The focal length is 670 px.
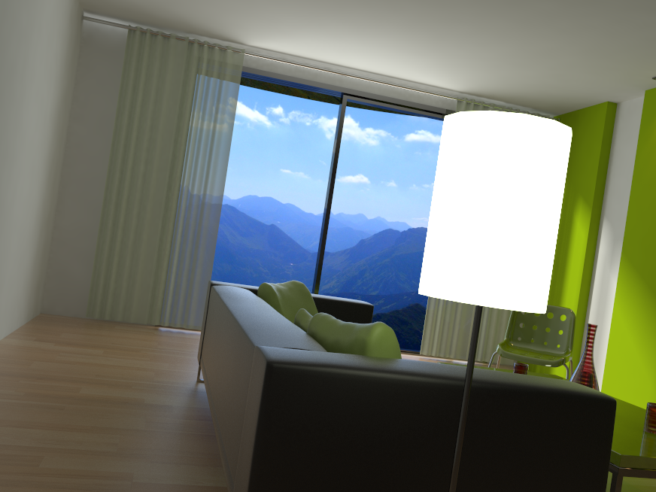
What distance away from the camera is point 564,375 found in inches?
240

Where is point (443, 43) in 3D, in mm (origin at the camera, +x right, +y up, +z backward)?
(898, 1576, -5184)

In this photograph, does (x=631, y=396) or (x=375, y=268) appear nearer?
(x=631, y=396)

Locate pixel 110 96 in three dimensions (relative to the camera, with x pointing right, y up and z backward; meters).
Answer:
(-1.92, 1.32, -5.94)

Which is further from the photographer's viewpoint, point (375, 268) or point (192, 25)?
point (375, 268)

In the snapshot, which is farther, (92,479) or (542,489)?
(92,479)

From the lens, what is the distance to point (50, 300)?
5870 millimetres

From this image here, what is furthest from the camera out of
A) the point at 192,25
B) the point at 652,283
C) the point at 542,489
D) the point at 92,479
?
the point at 192,25

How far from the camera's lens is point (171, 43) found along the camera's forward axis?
5.90m

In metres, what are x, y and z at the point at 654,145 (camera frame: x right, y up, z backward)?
(2.65, 0.82, -5.39)

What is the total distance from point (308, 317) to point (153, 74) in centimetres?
398

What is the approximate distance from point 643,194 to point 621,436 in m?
3.33

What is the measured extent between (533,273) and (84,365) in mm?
3402

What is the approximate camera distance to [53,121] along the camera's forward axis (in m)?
5.18

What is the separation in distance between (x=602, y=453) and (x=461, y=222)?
36.5 inches

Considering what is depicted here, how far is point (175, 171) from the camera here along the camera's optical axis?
5.95m

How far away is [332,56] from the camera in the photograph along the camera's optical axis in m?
5.98

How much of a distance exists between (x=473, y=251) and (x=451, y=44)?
165 inches

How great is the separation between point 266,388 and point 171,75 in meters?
4.84

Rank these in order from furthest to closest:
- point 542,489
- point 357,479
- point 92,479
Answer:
point 92,479, point 542,489, point 357,479

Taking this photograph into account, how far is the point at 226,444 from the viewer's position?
220 cm

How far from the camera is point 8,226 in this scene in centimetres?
424

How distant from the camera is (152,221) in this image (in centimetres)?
593
